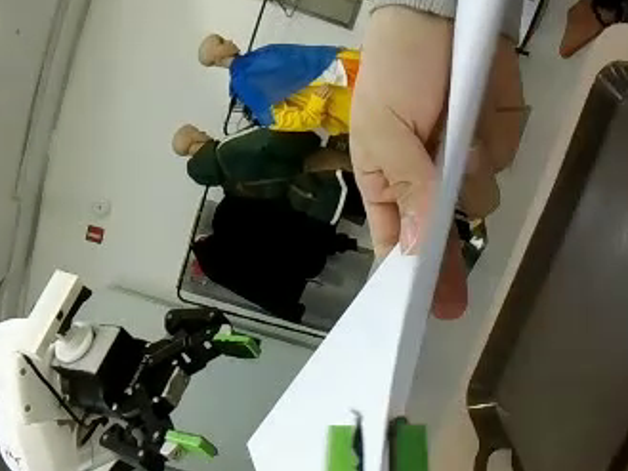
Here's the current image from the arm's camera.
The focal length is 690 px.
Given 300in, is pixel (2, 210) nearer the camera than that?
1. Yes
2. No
1
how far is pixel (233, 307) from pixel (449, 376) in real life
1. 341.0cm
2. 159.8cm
2
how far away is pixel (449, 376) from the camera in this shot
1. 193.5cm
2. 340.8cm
2
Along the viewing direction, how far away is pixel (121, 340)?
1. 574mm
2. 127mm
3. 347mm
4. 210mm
1
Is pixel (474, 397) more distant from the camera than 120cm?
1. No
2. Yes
1
